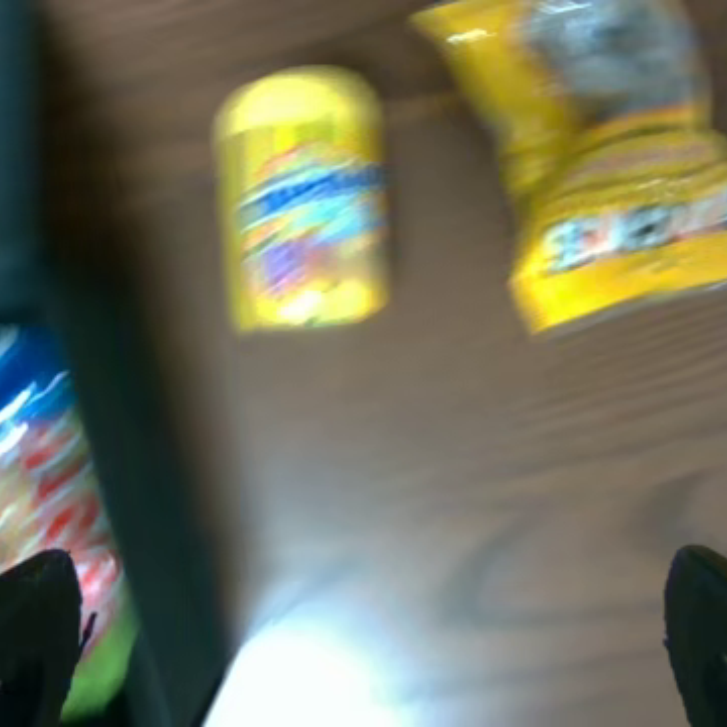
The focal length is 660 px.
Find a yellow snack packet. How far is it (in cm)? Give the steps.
Pixel: (299, 152)
Endpoints: (292, 70), (312, 326)
Size in the image = √((312 − 292)² + (326 − 70)²) = 257 px
True size ≈ 9.5 cm
Distance from the camera = focal length × true size / size in the image = 660 × 9.5 / 257 = 24.4 cm
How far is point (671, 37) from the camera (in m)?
0.259
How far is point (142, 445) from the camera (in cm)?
26.8
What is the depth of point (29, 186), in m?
0.229
